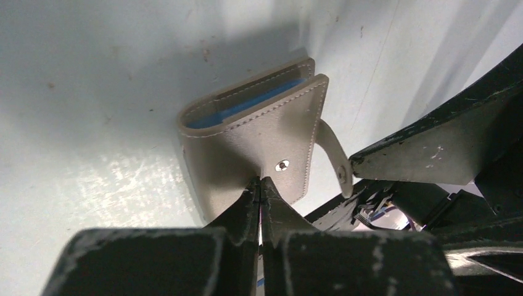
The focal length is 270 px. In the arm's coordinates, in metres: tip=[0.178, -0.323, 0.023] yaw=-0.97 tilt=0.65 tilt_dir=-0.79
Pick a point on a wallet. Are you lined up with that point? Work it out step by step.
Wallet: pixel (253, 126)
Spot straight below the gripper: (244, 165)
Error right in the image ≈ -0.004 m
Error up in the image ≈ 0.043 m
Image right, in the arm's axes = (cos(yaw), sin(yaw)) = (cos(-0.97), sin(-0.97)) = (0.565, -0.825)
Image up, in the arm's axes = (-sin(yaw), cos(yaw)) = (0.825, 0.565)
Move = error right × image right + error up × image up = -0.004 × (0.565, -0.825) + 0.043 × (0.825, 0.565) = (0.033, 0.028) m
New position = tip + move = (0.178, -0.323) + (0.033, 0.028) = (0.211, -0.295) m
Length of the move = √(0.033² + 0.028²) = 0.043 m
Lined up (within 0.02 m)? 0.043 ≥ 0.02, so no
